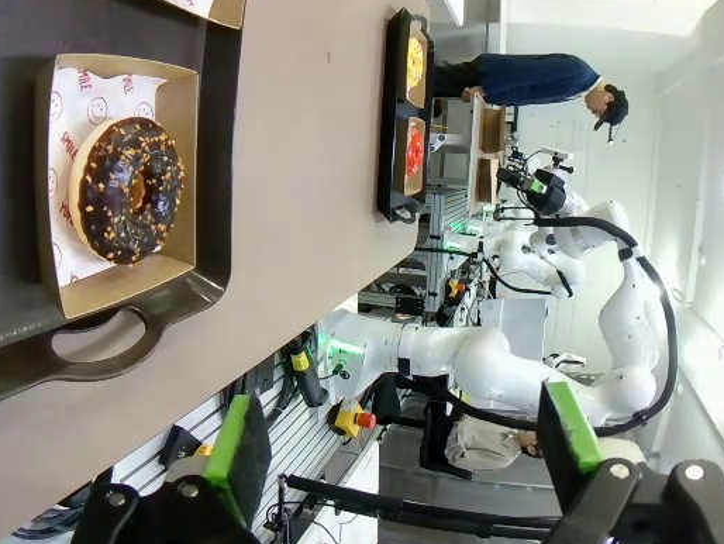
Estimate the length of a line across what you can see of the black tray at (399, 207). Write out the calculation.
Actual span ≈ 38.3 cm
Opposite edges: (399, 220), (412, 16)
Span in pixels = √((412 - 399)² + (220 - 16)²) = 204 px
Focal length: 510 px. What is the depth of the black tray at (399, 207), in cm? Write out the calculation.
Depth = focal length × actual span / span in pixels = 510 × 38.3 / 204 = 95.8 cm
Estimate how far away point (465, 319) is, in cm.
311.6
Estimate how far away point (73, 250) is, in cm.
26.5
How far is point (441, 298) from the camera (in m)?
2.800
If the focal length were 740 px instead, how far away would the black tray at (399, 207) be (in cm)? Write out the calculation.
Depth = focal length × actual span / span in pixels = 740 × 38.3 / 204 = 138.9 cm
